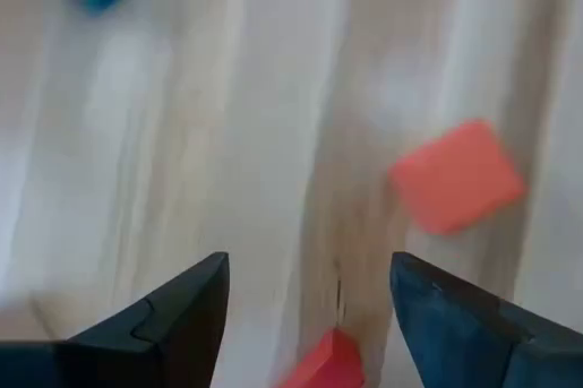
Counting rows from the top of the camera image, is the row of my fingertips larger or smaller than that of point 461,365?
The row number is smaller for the fingertips.

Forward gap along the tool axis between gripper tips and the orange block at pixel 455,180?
0.021 meters.

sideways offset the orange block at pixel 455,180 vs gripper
It comes to 0.048 meters to the right.

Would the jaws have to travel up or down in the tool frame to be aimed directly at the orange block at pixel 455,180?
Go up.

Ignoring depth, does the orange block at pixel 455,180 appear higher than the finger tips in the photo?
Yes.

